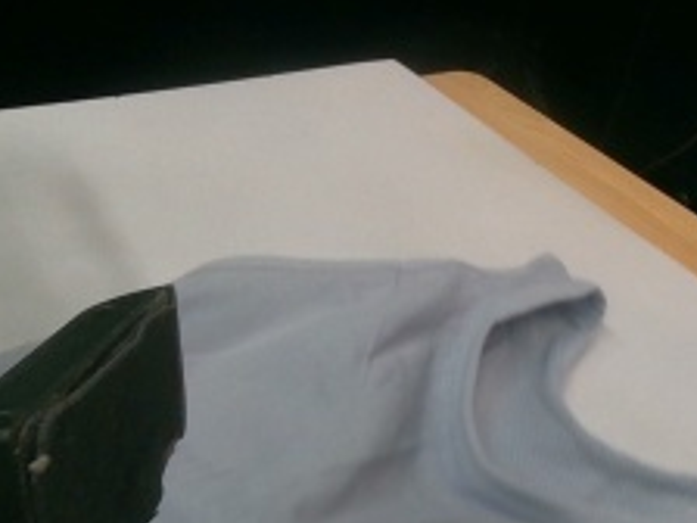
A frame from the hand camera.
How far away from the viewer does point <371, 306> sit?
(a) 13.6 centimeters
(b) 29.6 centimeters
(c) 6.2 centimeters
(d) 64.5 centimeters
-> (b)
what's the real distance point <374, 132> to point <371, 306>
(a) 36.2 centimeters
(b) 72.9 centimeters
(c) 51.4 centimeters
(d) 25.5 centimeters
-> (d)
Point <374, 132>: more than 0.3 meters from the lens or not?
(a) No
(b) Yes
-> (b)
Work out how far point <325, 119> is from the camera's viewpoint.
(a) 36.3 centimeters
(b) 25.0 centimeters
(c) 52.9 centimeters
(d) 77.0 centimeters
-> (c)
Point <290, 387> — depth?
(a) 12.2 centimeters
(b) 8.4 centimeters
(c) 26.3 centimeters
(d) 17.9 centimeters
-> (c)
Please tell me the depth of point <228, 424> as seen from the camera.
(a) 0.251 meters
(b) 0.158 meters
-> (a)
